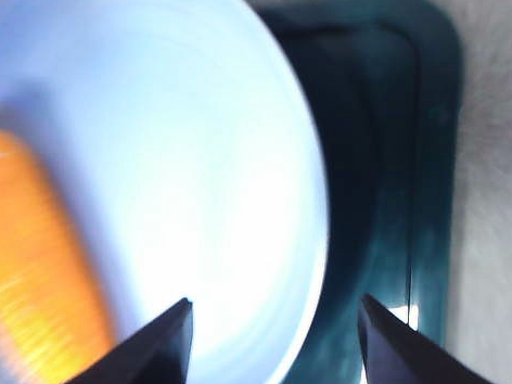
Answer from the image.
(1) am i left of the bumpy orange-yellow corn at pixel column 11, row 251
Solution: nope
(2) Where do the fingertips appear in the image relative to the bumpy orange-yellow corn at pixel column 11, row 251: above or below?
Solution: In the image, the fingertips are below the bumpy orange-yellow corn at pixel column 11, row 251.
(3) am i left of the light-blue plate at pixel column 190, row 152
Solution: nope
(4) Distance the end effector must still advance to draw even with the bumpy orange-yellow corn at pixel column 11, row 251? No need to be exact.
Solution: The bumpy orange-yellow corn at pixel column 11, row 251: 0.08 m.
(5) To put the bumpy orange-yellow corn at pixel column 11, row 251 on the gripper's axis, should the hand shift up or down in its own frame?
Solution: Shift down.
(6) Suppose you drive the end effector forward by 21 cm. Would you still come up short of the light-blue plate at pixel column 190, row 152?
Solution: nope
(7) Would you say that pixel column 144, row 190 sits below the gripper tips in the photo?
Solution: Nope.
